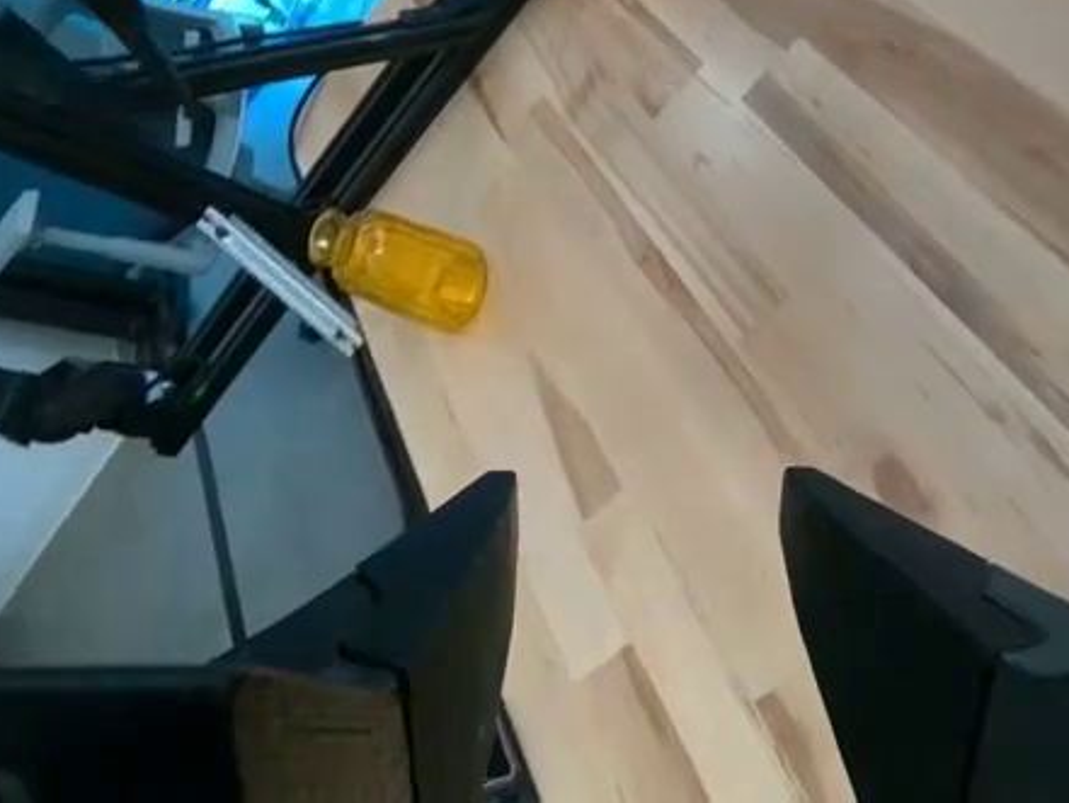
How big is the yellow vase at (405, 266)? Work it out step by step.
Real size: about 11.6 cm
Edges: (310, 232), (483, 295)
Size in the image = sqrt((483 - 310)^2 + (295 - 232)^2) = 184 px
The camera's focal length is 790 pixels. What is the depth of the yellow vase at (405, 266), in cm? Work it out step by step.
Distance from the camera = focal length * real size / size in the image = 790 * 11.6 / 184 = 49.8 cm
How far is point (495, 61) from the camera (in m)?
0.59
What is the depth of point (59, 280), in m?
2.78
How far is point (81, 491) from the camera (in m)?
3.09
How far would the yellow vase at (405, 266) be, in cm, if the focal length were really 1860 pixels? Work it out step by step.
Distance from the camera = focal length * real size / size in the image = 1860 * 11.6 / 184 = 117.3 cm
